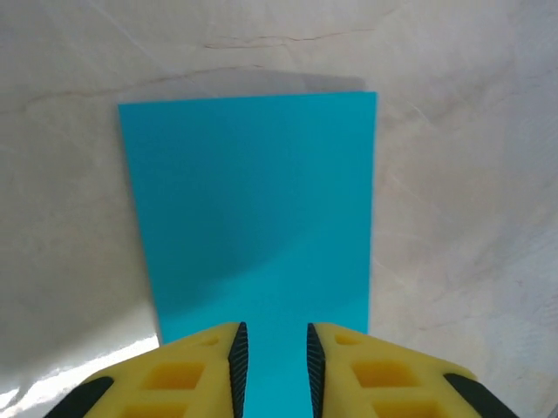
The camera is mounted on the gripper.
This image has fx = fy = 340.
<question>How much more must the gripper move forward for its fingers to be level with the sheet at x=254, y=209, in centimeters?</question>
<answer>roughly 3.8 cm</answer>
<question>Is the gripper lined up with the sheet at x=254, y=209 to within 1 cm? Write 1 for yes and 0 for no.</question>
<answer>0</answer>
